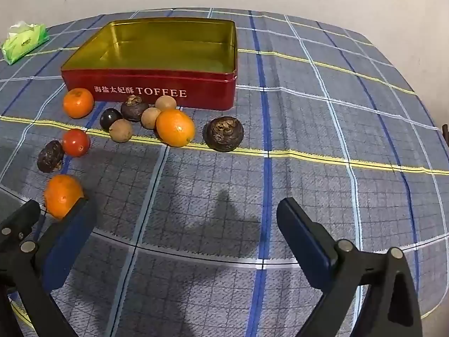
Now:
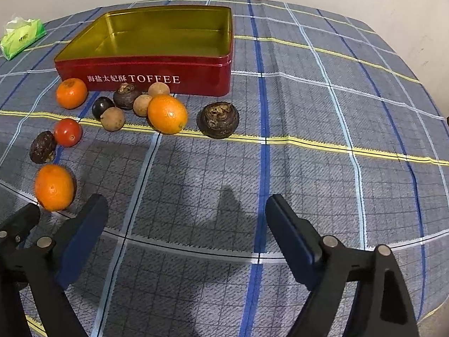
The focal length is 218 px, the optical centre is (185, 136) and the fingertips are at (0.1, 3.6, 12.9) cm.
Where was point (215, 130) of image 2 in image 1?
[221, 144]
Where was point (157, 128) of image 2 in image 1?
[165, 141]
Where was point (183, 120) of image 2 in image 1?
[190, 135]
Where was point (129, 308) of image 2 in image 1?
[140, 314]
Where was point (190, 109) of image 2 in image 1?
[196, 122]
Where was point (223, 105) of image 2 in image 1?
[229, 120]
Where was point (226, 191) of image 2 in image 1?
[232, 202]
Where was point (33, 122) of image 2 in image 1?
[38, 130]
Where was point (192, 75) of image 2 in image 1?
[198, 90]
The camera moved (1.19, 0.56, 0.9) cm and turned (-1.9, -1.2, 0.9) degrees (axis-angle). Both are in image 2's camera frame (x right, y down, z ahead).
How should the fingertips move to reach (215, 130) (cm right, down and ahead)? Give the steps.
Same point in image 1: (221, 144)
Lens distortion: small
With the camera's turn undone = (221, 144) rotated by (1.9, 1.2, -0.9) degrees = (226, 136)
Shift in x = 226 − 215 = 11 px
Pixels from centre = 226 − 185 = 41 px
Depth = (focal length × move right − pixels from centre × move ahead) / shift = (218 × 1.19 − 41 × 0.9) / 11 = (259.42 − 36.9) / 11 = 222.52 / 11 = 20.2 cm
Right of the camera = (x − centre x) × depth / focal length = (215 − 185) × 20.2 / 218 = 2.8 cm
Down from the camera = (y − centre y) × depth / focal length = (130 − 136) × 20.2 / 218 = -0.6 cm
Offset = (right, down, depth) − fingertips = (2.8, -0.6, 20.2) − (0.1, 3.6, 12.9) = (2.7, -4.2, 7.3) cm
If I closed now, would that point be between the fingertips? no
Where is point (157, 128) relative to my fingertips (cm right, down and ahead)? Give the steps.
Same point in image 1: (165, 141)
Lens distortion: small
With the camera's turn undone = (165, 141) rotated by (1.9, 1.2, -0.9) degrees = (170, 134)
Shift in x = 170 − 157 = 13 px
Pixels from centre = 170 − 185 = -15 px
Depth = (focal length × move right − pixels from centre × move ahead) / shift = (218 × 1.19 − (-15) × 0.9) / 13 = (259.42 − (-13.5)) / 13 = 272.92 / 13 = 21.0 cm
Right of the camera = (x − centre x) × depth / focal length = (157 − 185) × 21.0 / 218 = -2.7 cm
Down from the camera = (y − centre y) × depth / focal length = (128 − 136) × 21.0 / 218 = -0.8 cm
Offset = (right, down, depth) − fingertips = (-2.7, -0.8, 21.0) − (0.1, 3.6, 12.9) = (-2.8, -4.4, 8.1) cm
If I closed now, would that point be between the fingertips? no
